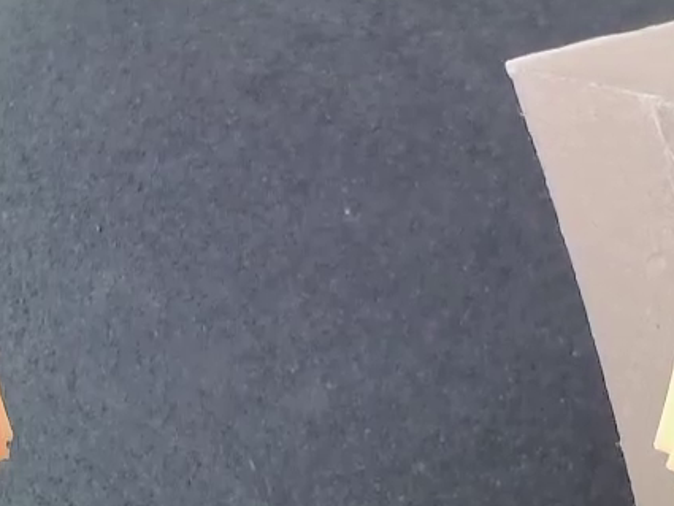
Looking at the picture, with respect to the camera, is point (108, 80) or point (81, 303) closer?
point (81, 303)

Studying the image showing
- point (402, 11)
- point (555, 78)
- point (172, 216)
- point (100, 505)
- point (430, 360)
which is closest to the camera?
point (555, 78)

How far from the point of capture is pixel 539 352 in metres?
0.29

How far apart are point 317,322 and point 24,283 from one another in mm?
109

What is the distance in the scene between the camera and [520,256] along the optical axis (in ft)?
1.01

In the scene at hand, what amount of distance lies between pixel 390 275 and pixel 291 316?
3.8cm

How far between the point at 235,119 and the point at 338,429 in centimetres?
12.9

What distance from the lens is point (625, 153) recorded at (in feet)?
0.56

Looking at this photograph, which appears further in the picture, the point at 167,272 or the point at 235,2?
the point at 235,2

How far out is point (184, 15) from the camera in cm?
36.3

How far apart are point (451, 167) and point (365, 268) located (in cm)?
5.4

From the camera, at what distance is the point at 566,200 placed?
16.9cm

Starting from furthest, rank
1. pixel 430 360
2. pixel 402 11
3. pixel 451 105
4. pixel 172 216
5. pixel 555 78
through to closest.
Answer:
pixel 402 11
pixel 451 105
pixel 172 216
pixel 430 360
pixel 555 78

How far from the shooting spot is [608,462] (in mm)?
271

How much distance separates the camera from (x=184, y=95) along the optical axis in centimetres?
34.2

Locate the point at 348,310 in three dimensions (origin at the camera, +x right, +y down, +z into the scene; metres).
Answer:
(0.004, 0.019, 0.298)

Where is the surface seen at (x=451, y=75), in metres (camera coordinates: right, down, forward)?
(0.046, -0.072, 0.347)

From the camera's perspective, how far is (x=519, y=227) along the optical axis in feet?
1.03

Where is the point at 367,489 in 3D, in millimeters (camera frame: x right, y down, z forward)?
(9, 75, 269)

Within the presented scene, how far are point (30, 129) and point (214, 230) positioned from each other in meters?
0.09

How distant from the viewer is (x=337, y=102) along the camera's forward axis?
0.34 meters
